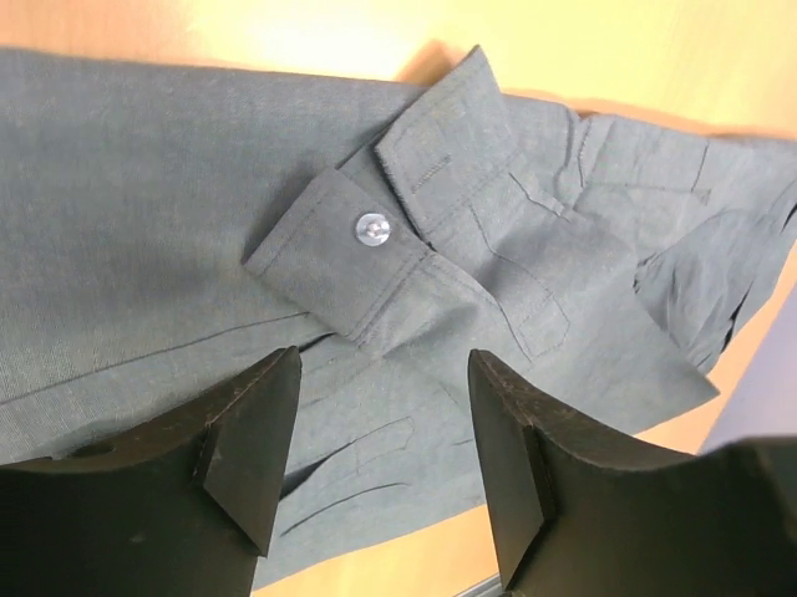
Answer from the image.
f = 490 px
Which way must you shift to be aligned with the wrinkled cloth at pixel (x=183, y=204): left or right?
Left.
fingertips—the buttoned cuff at pixel (x=314, y=258) distance?
49 mm.
Give me the side offset to the pale button, measured from the fingertips.
5 mm left.
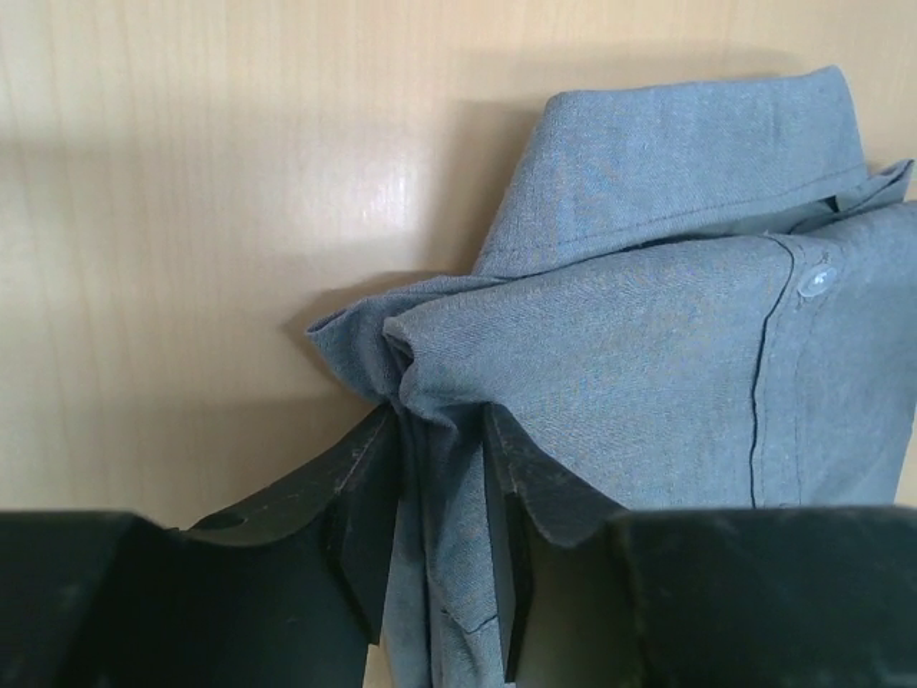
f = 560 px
Which way must you shift to be aligned with the wrinkled cloth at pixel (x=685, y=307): left or right?
Right.
